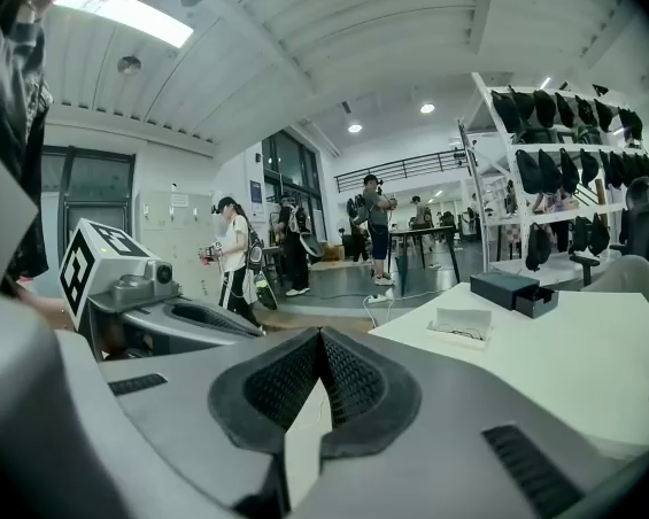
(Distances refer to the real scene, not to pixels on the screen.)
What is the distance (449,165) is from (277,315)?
23.664 ft

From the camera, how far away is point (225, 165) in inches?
102.76

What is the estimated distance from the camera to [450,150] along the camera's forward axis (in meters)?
4.862

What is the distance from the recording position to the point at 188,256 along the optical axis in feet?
5.728

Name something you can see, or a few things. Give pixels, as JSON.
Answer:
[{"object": "dark case", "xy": [516, 291]}]

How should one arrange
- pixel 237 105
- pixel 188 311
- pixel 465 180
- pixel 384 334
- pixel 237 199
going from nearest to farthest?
pixel 188 311 < pixel 384 334 < pixel 237 105 < pixel 237 199 < pixel 465 180

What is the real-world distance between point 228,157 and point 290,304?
2.558 m

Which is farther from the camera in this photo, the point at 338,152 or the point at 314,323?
the point at 338,152

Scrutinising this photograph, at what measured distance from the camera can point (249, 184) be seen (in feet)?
10.289

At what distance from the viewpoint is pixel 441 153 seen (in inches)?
195.64

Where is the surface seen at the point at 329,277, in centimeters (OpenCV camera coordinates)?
(9.4, 36.2, 352.8)

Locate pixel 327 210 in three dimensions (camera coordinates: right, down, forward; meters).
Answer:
(0.126, -1.741, 6.042)

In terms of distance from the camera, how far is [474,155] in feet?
3.530

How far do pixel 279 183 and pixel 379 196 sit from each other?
3.249 meters

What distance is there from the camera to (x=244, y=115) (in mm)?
1729

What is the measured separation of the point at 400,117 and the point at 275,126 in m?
5.373

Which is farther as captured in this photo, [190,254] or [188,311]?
[190,254]

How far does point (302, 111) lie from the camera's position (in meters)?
1.669
